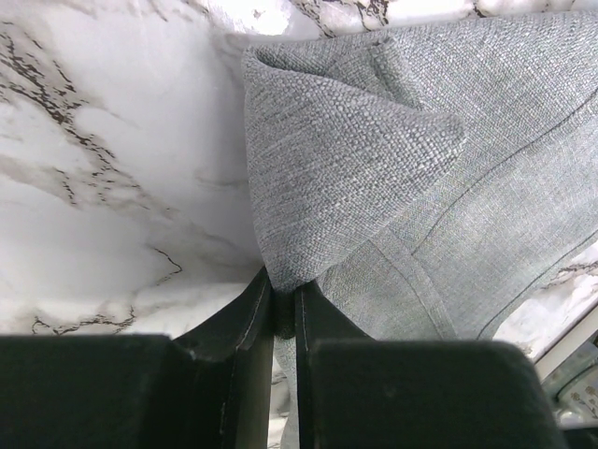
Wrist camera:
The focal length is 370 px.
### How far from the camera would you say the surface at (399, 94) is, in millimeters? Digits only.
121

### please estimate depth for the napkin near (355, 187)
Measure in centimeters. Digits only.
10.1

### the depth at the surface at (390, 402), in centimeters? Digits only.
3.1

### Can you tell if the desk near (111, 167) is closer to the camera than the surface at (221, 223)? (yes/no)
Yes.

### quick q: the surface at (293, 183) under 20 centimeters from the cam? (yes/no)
Yes.

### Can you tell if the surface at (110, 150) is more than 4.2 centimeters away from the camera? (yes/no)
Yes.

